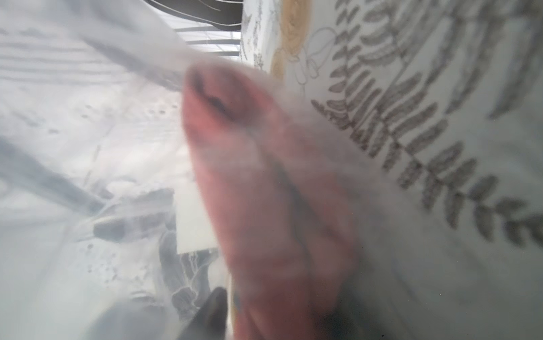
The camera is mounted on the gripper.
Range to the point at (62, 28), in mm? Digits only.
265
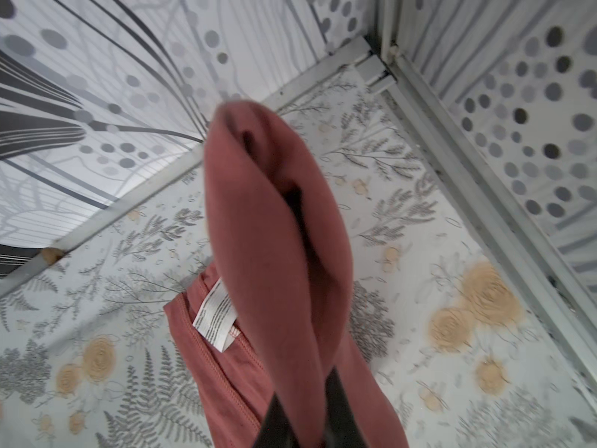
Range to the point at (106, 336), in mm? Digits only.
262
